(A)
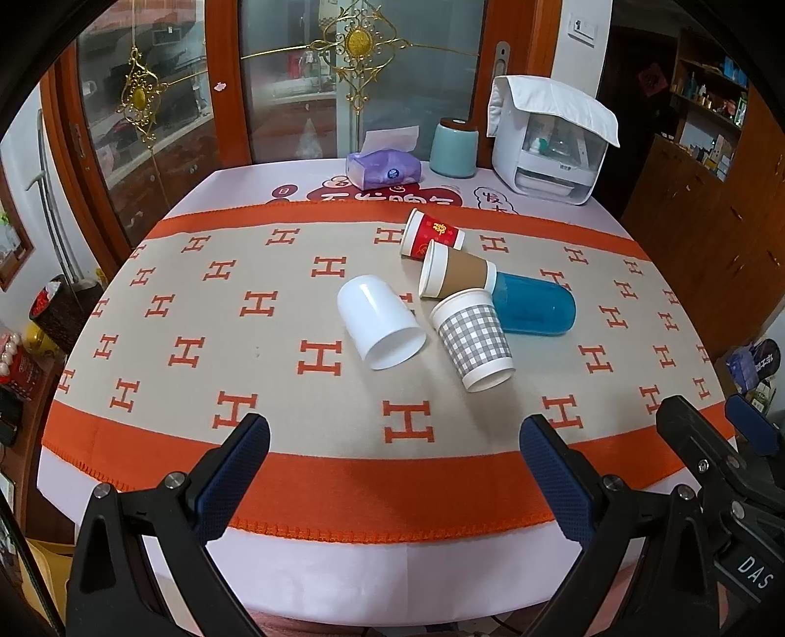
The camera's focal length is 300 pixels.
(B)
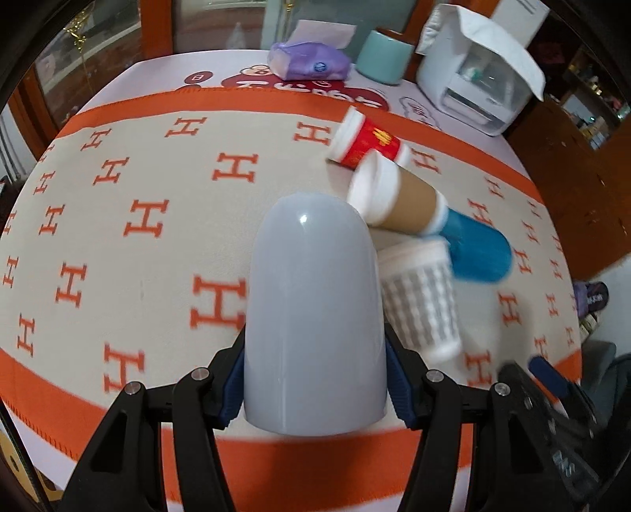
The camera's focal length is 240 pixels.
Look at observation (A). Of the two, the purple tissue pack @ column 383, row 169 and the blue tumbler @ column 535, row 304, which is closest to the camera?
The blue tumbler.
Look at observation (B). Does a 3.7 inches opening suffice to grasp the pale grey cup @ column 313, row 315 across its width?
Yes.
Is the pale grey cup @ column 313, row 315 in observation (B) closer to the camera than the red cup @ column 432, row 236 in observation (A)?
Yes.
